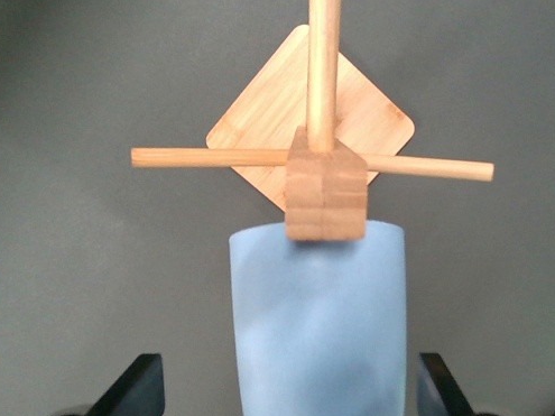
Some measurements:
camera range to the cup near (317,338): 0.146 m.
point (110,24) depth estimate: 0.449 m.
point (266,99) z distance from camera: 0.443 m.
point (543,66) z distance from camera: 0.431 m.
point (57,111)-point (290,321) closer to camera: Point (290,321).
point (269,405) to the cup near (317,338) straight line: 0.032 m.
